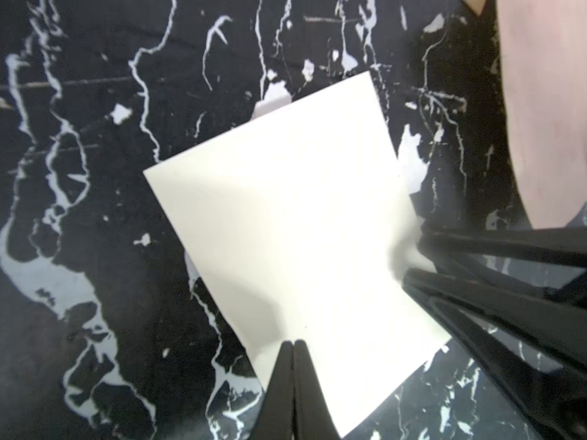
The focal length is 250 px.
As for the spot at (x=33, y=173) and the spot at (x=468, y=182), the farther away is the spot at (x=468, y=182).
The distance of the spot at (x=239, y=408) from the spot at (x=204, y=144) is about 104 mm.
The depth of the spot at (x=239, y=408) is 106 mm.
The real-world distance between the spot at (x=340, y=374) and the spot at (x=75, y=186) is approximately 131 mm.
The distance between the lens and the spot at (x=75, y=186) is 83 mm.
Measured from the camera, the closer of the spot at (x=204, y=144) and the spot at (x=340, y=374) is the spot at (x=204, y=144).
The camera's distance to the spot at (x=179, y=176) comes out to 92 mm.
